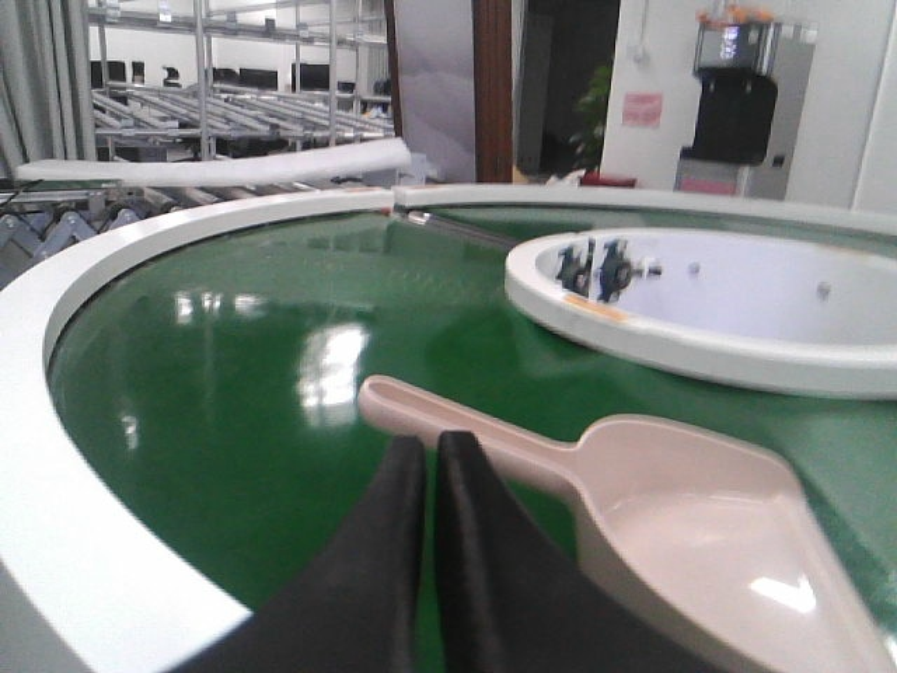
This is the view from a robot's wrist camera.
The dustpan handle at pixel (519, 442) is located 0.264 meters from the end effector's fingertips.
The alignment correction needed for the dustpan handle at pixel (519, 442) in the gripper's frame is 0.053 meters right and 0.136 meters down.
